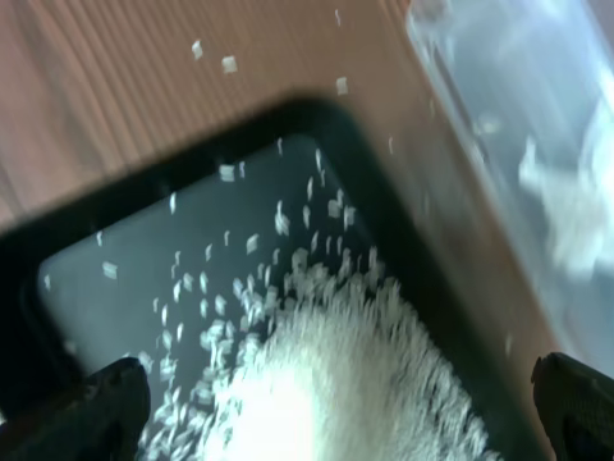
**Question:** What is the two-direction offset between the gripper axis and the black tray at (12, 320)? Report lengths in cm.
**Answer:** Left: 15.2 cm, down: 5.0 cm

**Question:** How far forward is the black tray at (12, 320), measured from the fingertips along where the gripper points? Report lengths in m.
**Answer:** 0.083 m

